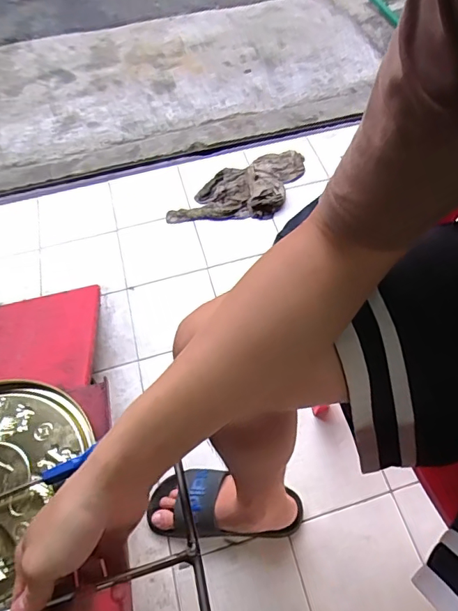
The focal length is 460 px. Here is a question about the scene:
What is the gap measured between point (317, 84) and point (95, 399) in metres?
1.432

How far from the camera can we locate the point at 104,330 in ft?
3.484

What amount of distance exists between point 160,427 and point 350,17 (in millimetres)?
2103

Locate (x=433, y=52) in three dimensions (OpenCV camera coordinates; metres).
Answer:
(0.114, -0.140, 0.247)

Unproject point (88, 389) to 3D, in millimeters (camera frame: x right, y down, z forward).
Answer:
(-179, 107, 615)

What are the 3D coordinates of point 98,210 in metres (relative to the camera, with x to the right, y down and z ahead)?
(-0.348, -0.260, 1.274)

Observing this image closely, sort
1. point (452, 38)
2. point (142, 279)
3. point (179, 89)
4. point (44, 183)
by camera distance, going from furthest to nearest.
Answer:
1. point (179, 89)
2. point (44, 183)
3. point (142, 279)
4. point (452, 38)

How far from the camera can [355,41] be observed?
5.743ft

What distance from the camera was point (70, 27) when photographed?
2.260 meters

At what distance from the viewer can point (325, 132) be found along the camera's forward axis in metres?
1.376

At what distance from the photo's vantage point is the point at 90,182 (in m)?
1.373

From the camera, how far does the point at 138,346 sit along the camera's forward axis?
102.6cm

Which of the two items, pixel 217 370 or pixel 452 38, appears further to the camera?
pixel 217 370

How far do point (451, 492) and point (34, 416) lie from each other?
0.492m

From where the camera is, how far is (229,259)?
3.774 ft

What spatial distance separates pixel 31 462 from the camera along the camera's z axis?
1.894ft

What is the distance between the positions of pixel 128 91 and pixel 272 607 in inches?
64.38

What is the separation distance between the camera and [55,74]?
5.985 feet

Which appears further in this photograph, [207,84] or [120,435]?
[207,84]

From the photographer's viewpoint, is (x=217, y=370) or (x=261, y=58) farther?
(x=261, y=58)

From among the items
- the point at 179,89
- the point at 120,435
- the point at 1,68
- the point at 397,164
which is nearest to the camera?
the point at 397,164

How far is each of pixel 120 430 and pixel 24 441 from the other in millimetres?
319

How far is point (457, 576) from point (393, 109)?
1.231ft
